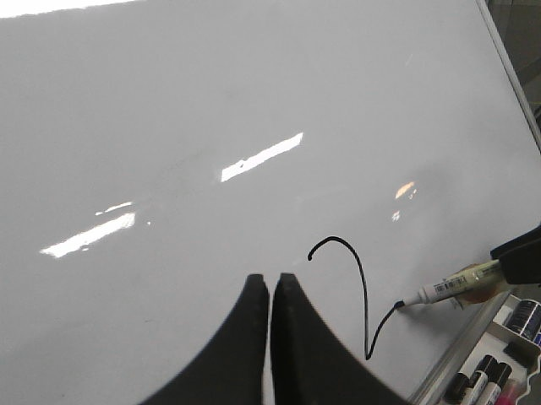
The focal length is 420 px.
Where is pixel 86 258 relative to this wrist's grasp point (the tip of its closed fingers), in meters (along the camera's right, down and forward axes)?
(-0.088, 0.002, 0.085)

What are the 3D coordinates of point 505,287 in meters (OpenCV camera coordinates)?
(0.178, 0.077, 0.319)

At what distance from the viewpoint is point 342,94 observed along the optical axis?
337 millimetres

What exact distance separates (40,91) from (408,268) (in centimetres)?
28.5

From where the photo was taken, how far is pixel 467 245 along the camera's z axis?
1.326 ft

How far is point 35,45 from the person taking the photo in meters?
0.206

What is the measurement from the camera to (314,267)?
28.1 cm

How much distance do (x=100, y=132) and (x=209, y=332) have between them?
0.122 metres

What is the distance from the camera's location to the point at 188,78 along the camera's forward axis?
0.254 metres

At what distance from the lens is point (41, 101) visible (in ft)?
0.666

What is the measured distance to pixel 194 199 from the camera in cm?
24.0

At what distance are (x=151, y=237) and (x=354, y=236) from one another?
15.4 cm

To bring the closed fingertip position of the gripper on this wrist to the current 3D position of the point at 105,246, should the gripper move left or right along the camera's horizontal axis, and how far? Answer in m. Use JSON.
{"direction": "left", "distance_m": 0.081}

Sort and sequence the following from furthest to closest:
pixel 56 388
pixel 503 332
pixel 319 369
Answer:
pixel 503 332
pixel 56 388
pixel 319 369

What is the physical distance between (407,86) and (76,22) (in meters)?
0.290

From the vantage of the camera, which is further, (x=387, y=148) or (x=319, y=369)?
(x=387, y=148)

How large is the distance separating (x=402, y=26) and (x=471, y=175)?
16.7 centimetres

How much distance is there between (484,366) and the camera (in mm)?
525

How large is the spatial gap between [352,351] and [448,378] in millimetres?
119

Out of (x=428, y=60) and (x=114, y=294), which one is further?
(x=428, y=60)

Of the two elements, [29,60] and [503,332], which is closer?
[29,60]

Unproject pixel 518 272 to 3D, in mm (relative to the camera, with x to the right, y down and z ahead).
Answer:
(177, 62, 301)

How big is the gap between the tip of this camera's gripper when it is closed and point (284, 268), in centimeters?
15.1

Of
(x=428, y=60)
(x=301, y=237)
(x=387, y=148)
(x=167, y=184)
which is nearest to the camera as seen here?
(x=167, y=184)

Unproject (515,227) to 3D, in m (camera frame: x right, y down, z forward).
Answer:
(0.276, 0.047, 0.476)

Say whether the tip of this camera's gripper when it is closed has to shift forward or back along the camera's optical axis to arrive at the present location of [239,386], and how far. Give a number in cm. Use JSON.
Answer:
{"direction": "back", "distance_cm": 5.2}

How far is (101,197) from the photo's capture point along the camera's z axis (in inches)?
8.29
